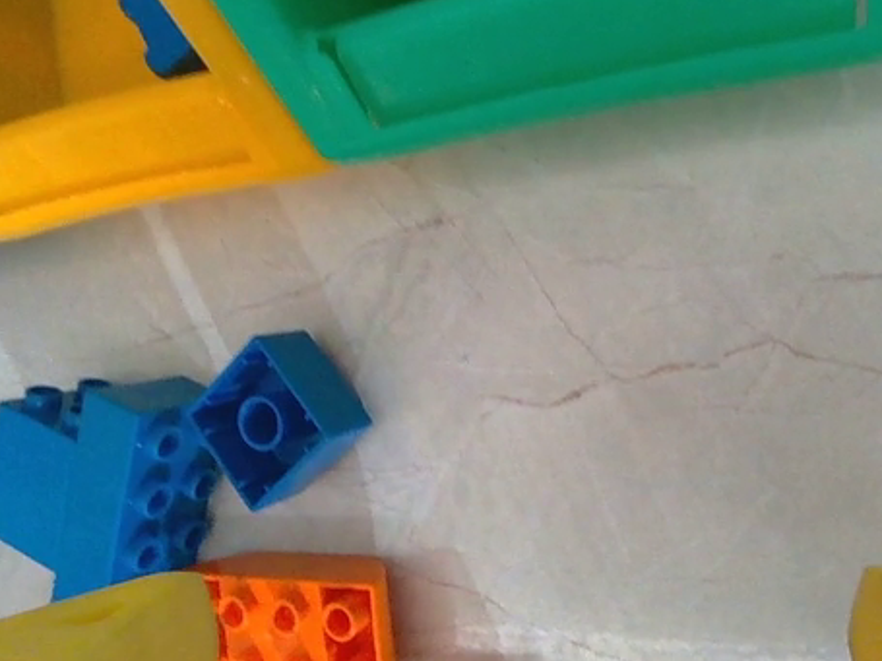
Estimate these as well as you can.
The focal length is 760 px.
- Which side of the orange two-by-four brick seen at (301, 619) would you tap to send it away from the middle of the picture, right or left?
- right
- If you crop this photo from the top edge downward, is the blue lego seen at (280, 415) the last of the two to be cut away, compared with the orange two-by-four brick seen at (301, 619)?
- no
- Is the blue lego seen at (280, 415)'s pixel x-coordinate greater than half the image width?
- no
